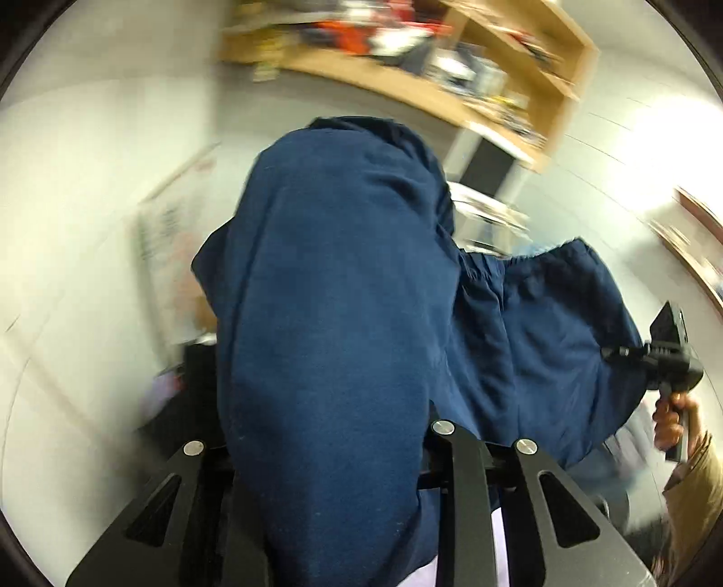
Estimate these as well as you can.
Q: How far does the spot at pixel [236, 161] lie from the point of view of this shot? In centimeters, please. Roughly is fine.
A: about 105 centimeters
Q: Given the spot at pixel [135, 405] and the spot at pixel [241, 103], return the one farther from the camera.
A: the spot at pixel [241, 103]
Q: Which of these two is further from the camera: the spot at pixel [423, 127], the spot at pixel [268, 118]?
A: the spot at pixel [423, 127]
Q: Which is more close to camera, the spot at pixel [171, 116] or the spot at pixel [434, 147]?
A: the spot at pixel [171, 116]
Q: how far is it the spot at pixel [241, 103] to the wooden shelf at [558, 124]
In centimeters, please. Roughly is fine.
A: about 149 centimeters
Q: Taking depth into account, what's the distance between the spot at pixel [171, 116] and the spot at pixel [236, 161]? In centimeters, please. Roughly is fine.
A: about 59 centimeters
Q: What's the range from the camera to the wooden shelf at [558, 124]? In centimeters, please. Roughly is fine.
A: about 92 centimeters
